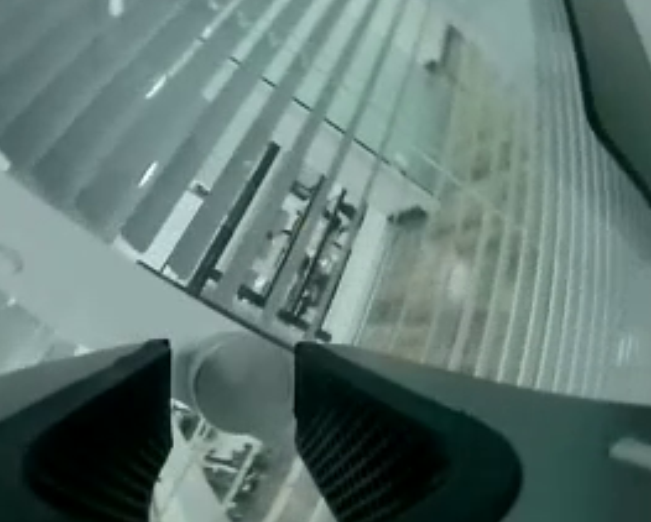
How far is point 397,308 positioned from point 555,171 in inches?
8.35

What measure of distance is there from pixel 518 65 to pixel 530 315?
9.41 inches

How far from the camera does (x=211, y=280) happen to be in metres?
0.168

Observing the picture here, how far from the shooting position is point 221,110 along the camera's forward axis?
184 mm

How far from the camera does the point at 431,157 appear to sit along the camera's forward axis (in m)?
0.247

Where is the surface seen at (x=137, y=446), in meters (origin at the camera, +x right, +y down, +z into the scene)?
(-0.042, 0.047, 0.083)

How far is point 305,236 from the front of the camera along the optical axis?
0.195 meters

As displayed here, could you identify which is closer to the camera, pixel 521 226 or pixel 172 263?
pixel 172 263

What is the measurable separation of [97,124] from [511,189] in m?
0.282

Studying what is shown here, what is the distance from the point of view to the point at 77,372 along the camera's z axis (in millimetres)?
72

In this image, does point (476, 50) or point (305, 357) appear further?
point (476, 50)

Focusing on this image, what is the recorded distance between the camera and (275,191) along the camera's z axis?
0.625 ft

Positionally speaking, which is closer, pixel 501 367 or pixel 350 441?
pixel 350 441

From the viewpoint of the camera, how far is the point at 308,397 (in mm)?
103

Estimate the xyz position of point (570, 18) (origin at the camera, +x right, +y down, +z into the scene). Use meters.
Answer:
(0.280, -0.236, 0.331)

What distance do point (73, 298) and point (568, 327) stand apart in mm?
315

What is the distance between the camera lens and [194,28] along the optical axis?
0.598ft

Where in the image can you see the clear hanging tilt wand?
(201, 488)
